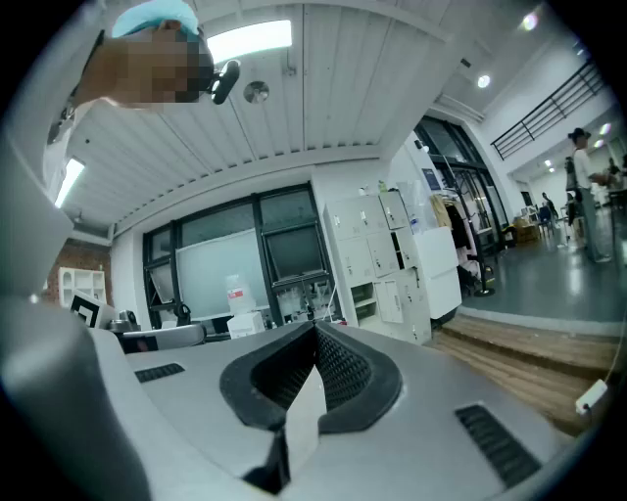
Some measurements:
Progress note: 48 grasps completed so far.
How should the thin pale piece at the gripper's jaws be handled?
Hold it gently by its flat sides so that it doesn't bend or slip.
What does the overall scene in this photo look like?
A fisheye view shows a bright indoor space with a white ridged ceiling, dark-framed windows and a bank of pale lockers. A grey gripper with dark textured pads fills the foreground, and a person with a blurred face leans in at the upper left. More people stand in the open area on the right.
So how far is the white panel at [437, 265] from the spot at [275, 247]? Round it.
~7 ft
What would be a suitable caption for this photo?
A gripper's wide-angle view of a busy, brightly lit indoor workspace.
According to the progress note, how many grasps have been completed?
48 grasps
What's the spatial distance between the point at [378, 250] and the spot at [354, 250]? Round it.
~1 ft
